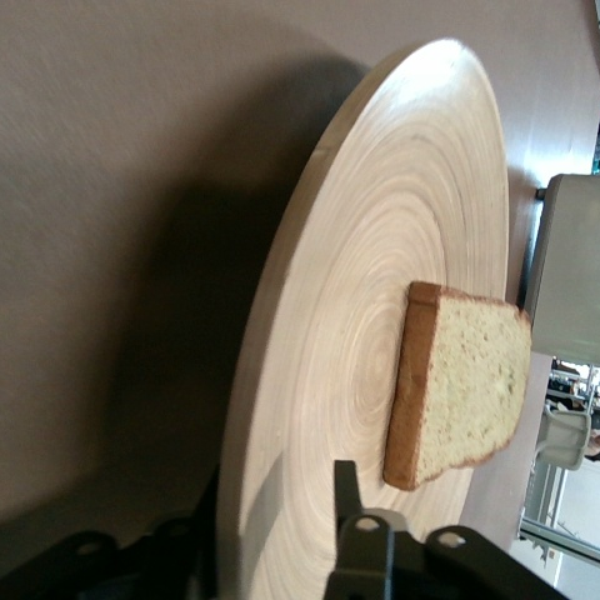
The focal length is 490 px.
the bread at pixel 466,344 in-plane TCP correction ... Right by 9.7 centimetres; up by 2.9 centimetres.
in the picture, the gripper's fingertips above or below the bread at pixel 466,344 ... Below.
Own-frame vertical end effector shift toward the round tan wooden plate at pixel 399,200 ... Up.
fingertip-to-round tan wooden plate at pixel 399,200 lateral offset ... Right by 4.8 centimetres.
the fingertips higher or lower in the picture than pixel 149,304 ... Lower.
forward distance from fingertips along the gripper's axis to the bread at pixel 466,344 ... 12.4 centimetres.
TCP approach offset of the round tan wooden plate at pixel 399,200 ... 7.0 centimetres.
